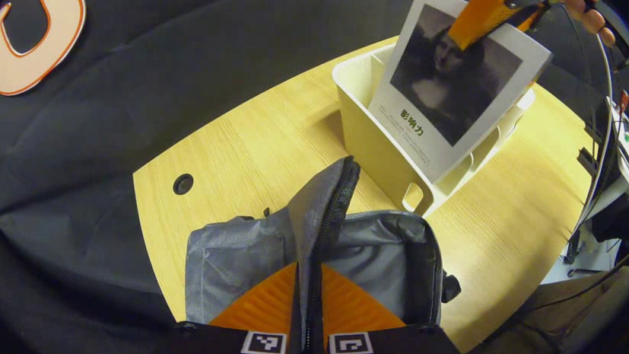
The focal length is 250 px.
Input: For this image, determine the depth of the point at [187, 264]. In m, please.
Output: The point at [187, 264] sits about 0.349 m away.
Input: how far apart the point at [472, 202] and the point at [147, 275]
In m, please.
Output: I get 0.838 m.
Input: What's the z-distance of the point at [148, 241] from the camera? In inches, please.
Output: The point at [148, 241] sits about 16.5 in away.
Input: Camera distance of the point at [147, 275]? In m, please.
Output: Close to 0.534 m.
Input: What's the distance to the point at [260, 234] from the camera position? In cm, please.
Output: Looks like 37.6 cm.
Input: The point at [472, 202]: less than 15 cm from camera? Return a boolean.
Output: False
